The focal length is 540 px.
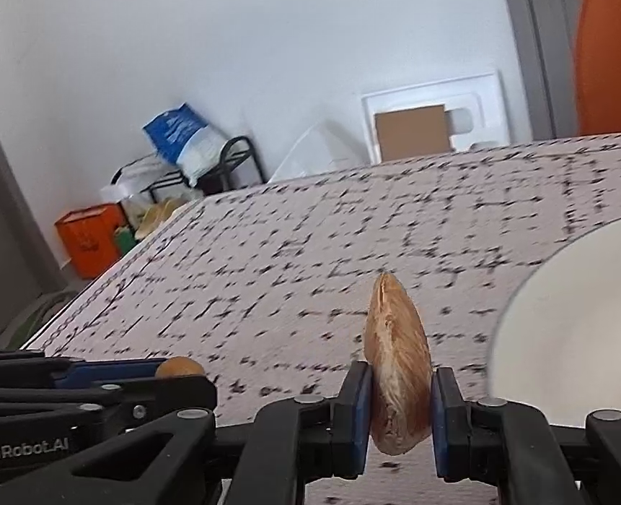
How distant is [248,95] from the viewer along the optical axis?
6.296ft

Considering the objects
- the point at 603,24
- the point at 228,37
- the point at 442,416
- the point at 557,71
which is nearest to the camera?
the point at 442,416

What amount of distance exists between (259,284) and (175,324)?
0.220 ft

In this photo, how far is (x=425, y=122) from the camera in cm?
164.8

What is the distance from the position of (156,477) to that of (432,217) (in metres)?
0.33

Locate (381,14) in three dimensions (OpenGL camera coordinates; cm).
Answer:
(20.5, 75.0, -157.8)

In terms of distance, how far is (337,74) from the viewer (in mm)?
1745

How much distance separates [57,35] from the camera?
82.92 inches

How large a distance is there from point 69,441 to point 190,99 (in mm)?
2036

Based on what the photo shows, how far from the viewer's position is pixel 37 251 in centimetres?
257.6

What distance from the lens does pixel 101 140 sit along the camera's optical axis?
2.30 metres

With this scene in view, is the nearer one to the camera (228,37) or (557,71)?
(557,71)

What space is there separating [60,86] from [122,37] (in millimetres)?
482

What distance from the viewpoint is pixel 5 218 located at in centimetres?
249.0

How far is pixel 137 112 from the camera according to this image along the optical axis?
7.053ft

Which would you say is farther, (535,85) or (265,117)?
(265,117)

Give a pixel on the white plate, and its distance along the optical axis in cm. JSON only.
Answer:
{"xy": [579, 290], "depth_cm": 21.9}

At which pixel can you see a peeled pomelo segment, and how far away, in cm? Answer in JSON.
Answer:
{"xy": [398, 373], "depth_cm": 12.6}

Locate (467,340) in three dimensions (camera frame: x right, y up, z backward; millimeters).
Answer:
(77, -44, -258)
